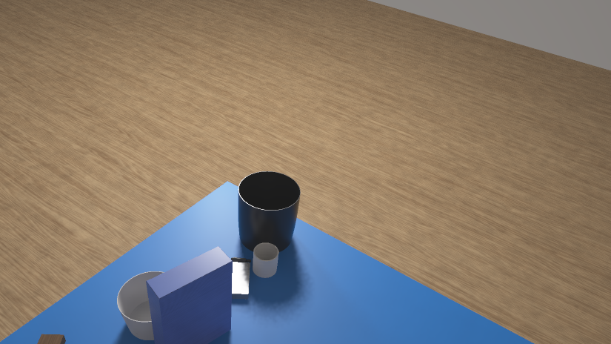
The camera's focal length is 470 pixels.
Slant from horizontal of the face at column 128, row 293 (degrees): 81°
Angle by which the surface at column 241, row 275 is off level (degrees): 0°
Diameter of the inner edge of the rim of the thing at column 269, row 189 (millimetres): 128mm
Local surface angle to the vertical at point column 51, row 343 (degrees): 90°
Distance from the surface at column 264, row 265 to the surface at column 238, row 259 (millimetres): 72mm
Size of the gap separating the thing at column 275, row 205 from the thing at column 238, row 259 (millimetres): 27mm
